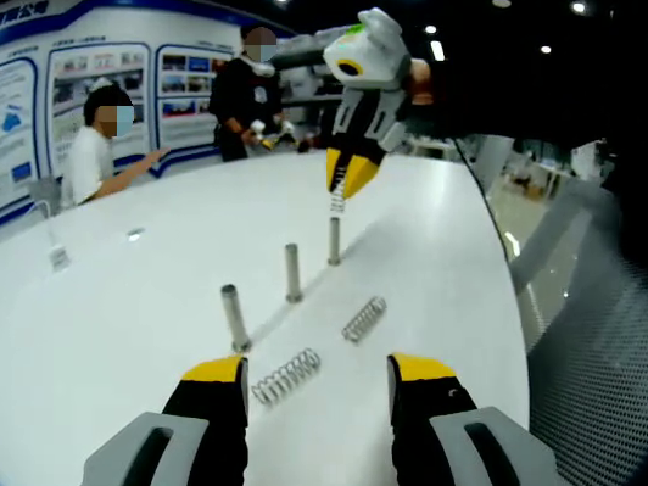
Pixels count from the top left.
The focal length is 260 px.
<question>What depth would a depth sensor at the camera report for the spot at (x=480, y=277)? In centimeters, please.</question>
<answer>I'd say 28.2 cm.</answer>
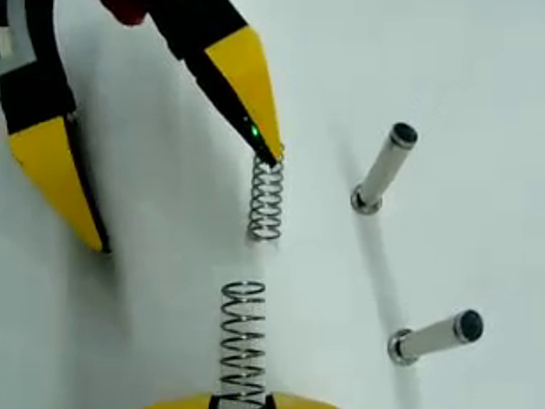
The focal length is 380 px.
<question>What depth would a depth sensor at the camera report for the spot at (x=229, y=356)? In centimeters, please.</question>
<answer>I'd say 15.1 cm.</answer>
